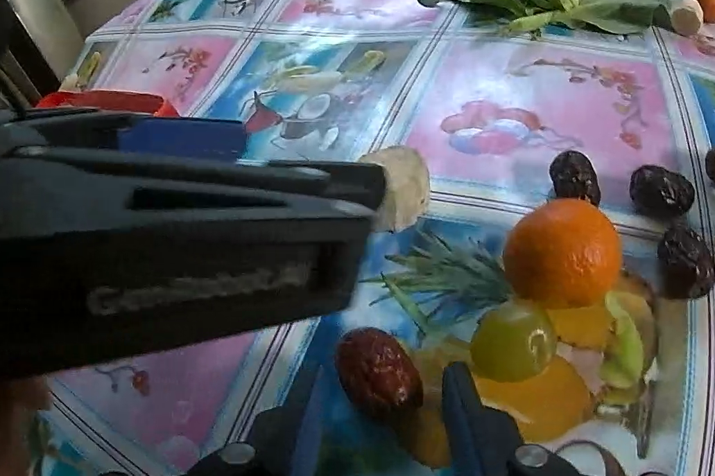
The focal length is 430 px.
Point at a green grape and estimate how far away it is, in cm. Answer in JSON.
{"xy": [515, 336], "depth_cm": 10.4}
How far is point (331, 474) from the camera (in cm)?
11.1
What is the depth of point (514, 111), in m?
0.18
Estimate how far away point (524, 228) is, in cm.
11.1
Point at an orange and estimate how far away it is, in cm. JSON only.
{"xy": [561, 258], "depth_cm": 10.3}
